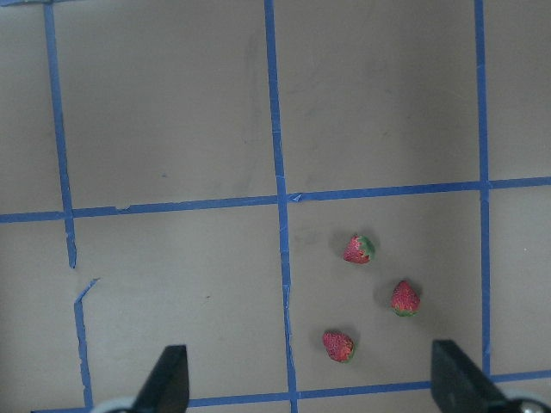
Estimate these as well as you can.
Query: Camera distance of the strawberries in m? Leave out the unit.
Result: 0.439
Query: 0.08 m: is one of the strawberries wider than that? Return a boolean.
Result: false
